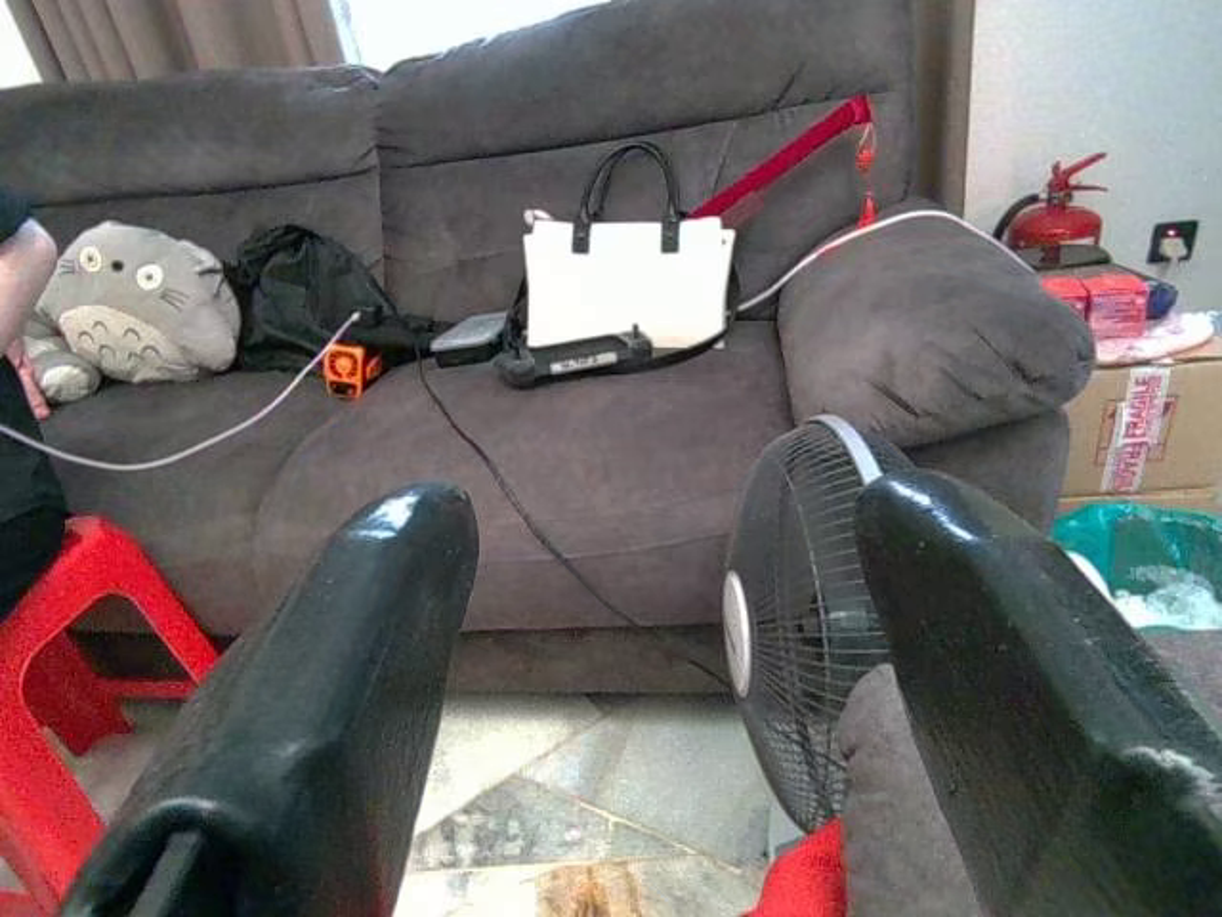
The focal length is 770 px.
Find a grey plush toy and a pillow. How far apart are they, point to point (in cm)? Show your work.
Grey plush toy: pixel (138, 306), depth ≈ 115.4 cm
Pillow: pixel (919, 335), depth ≈ 72.4 cm
Offset in the image plane ≈ 101.6 cm
Depth offset = 115.4 - 72.4 = 43.0 cm
Straight-line distance = √(offset in the image plane² + depth offset²) = √(101.6² + 43.0²) = 110.3 cm
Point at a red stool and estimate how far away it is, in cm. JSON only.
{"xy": [104, 564], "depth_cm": 87.1}
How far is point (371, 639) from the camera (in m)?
0.065
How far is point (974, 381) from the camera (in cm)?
69.1
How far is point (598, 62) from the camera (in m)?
1.164
